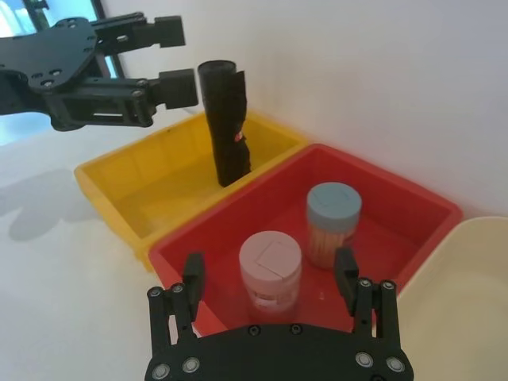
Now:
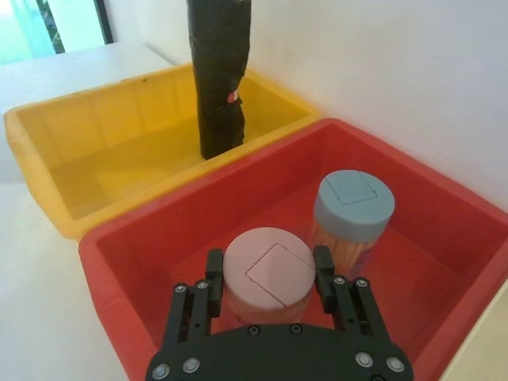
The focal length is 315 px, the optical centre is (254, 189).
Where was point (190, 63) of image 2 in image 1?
[203, 115]
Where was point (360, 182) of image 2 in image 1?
[336, 190]
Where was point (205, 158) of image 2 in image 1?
[223, 186]
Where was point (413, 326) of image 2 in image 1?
hidden
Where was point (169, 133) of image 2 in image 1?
[191, 169]
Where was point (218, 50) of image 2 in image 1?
[224, 106]
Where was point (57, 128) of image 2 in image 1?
[108, 176]
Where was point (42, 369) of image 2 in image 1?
[128, 346]
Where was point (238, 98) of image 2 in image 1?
[243, 137]
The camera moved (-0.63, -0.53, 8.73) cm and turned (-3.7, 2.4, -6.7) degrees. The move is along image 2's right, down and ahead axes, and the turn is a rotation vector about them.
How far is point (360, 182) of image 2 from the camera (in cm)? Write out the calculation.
Same point in image 1: (336, 190)
Lens distortion: small
Corrected for the turn = (336, 190) rotated by (3.7, -2.4, 6.7) degrees = (323, 178)
Shift in x = 323 - 360 = -37 px
Pixels from centre = 323 - 254 = 69 px
Depth = (focal length * move right - pixels from centre * move ahead) / shift = (315 * (-0.63) - 69 * 8.73) / (-37) = (-198.45 - 602.37) / (-37) = -800.82 / (-37) = 21.6 cm
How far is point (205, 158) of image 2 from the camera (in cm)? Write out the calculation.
Same point in image 1: (223, 186)
Lens distortion: small
Corrected for the turn = (223, 186) rotated by (3.7, -2.4, 6.7) degrees = (211, 161)
Shift in x = 211 - 205 = 6 px, too small to triangulate
Depth: about 34.6 cm
